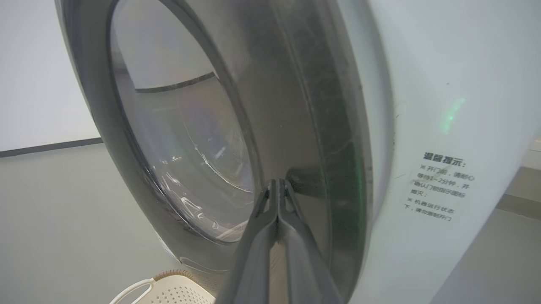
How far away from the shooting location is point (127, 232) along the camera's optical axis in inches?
27.31

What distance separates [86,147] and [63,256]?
0.937 metres

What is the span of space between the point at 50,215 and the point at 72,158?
1.820 feet

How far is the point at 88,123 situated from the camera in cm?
130.2

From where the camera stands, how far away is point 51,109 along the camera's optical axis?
118.9 cm

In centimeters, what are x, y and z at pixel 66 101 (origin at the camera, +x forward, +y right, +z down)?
(120.6, -120.7, -28.4)

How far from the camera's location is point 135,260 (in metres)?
0.596

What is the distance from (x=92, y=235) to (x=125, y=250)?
161 millimetres

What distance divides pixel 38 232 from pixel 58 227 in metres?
0.067

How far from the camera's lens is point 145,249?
631 millimetres

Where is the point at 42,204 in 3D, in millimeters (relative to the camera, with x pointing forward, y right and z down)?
(830, -943, 234)

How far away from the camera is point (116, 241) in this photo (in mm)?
658

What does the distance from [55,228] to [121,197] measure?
0.738 ft

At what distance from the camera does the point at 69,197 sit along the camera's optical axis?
0.869m

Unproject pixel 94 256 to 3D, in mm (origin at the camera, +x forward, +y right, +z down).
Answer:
(612, -526, 327)

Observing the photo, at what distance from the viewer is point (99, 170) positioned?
1052 mm

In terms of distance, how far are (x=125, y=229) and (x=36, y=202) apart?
520mm

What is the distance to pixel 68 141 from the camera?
1327 millimetres
